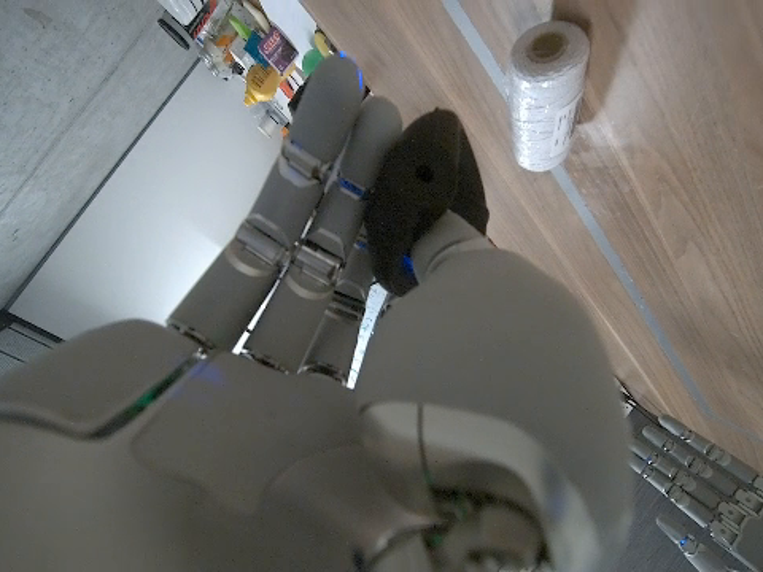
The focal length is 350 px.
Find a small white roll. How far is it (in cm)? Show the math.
Position in the image: (547, 72)
Opposite edges: (507, 91), (580, 100)
Size in the image = sqrt((580 - 507)**2 + (100 - 91)**2) = 74 px
Real size ~ 5.0 cm
Distance = focal length * real size / size in the image = 350 * 5.0 / 74 = 23.6 cm
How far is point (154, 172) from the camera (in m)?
1.922
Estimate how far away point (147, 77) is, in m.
1.469
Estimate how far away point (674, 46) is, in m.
0.208
